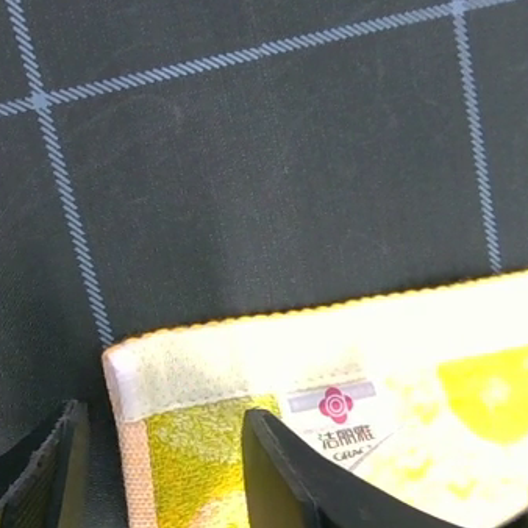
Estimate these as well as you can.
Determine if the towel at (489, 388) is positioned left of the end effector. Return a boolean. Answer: False
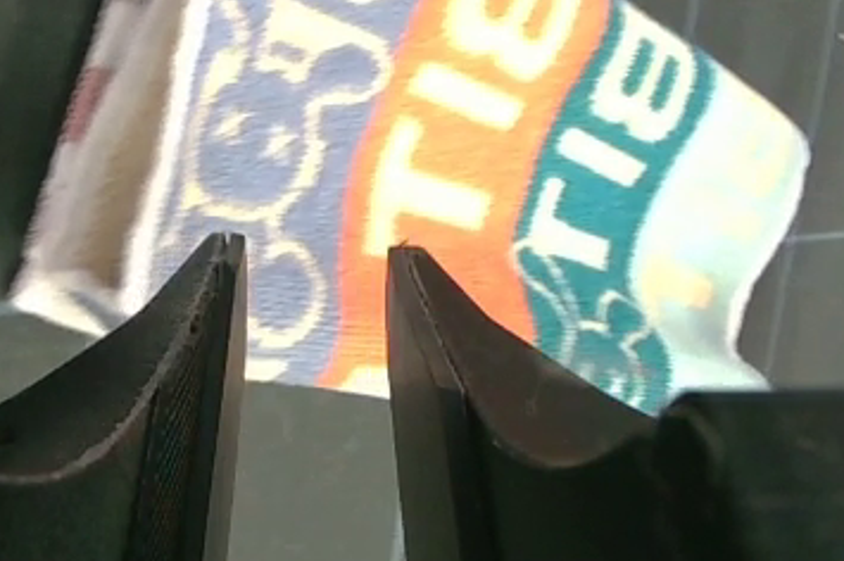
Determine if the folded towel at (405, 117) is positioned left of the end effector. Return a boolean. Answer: False
